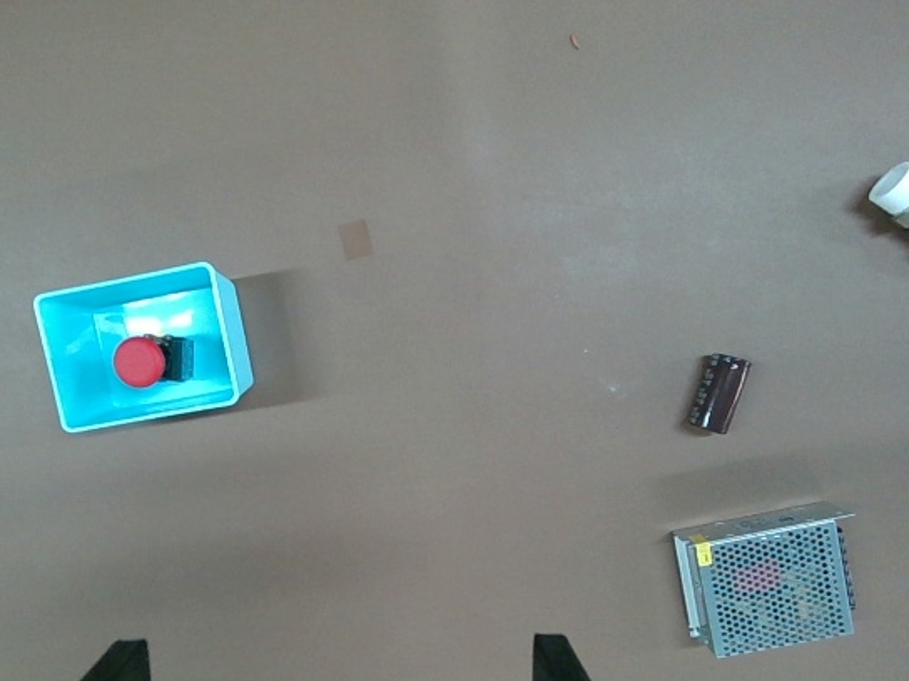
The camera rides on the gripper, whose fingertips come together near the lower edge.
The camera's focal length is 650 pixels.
Operator: Forward distance along the tool axis, fingertips to the red button? No need to be exact.
Robot: About 0.33 metres
Operator: In the gripper frame, how far must I translate up or down so I'm aligned with the red button? No need to be exact.
Robot: Up by 0.07 metres
Operator: Horizontally speaking, is the red button right of the tool tip? (Y/N)
Robot: N
